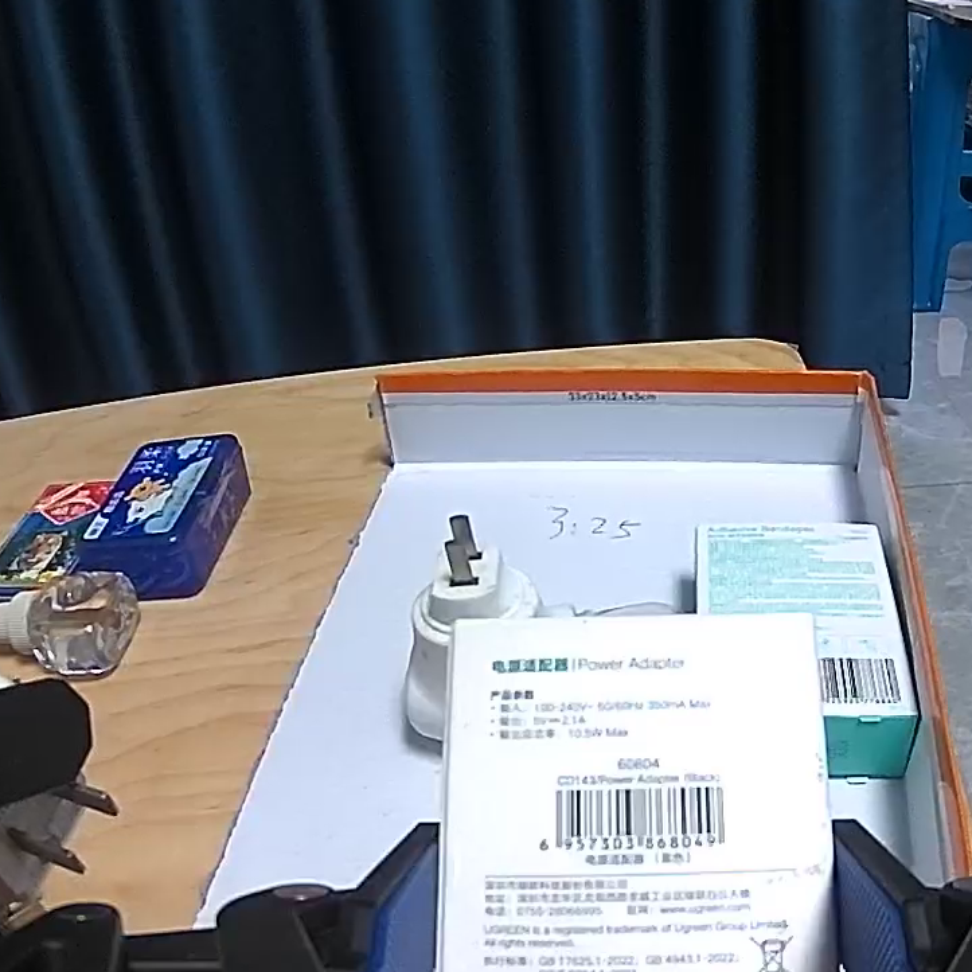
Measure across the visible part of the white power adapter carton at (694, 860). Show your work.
Actual size ≈ 5.0 cm
Endpoints: (442, 866), (831, 858)
Size in pixels = √((831 - 442)² + (866 - 858)²) = 389 px
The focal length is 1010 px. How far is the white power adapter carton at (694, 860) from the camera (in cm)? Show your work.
Depth = focal length × actual size / size in pixels = 1010 × 5.0 / 389 = 13.0 cm
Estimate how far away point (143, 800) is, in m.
0.32
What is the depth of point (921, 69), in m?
1.20
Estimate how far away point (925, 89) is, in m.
1.22
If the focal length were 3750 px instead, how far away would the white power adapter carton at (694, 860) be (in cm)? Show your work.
Depth = focal length × actual size / size in pixels = 3750 × 5.0 / 389 = 48.2 cm
